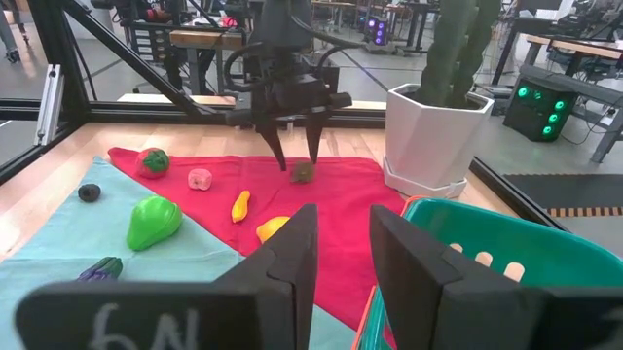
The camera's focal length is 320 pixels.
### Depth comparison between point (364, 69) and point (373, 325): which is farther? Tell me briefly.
Point (364, 69) is the farther one.

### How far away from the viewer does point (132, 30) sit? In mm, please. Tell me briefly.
I'd estimate 1871 millimetres.

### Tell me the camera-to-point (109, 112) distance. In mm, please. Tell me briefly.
Somewhere near 641 millimetres.

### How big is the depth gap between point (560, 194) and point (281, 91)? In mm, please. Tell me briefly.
That's about 1746 millimetres.

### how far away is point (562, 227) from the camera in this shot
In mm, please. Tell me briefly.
Looks like 391 millimetres.

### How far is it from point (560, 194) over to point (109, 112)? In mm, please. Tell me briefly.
I'd say 2603 millimetres.

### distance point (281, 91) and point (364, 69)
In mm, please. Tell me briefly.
I'd say 3995 millimetres.

